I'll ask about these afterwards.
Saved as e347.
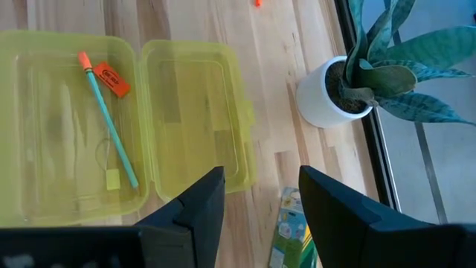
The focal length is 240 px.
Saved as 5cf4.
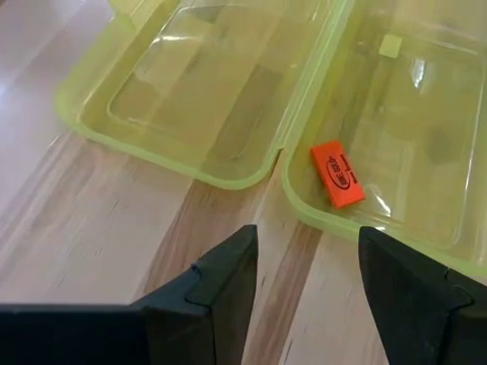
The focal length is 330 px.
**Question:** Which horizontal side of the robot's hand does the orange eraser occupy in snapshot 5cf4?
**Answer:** right

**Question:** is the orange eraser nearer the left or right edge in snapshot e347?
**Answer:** left

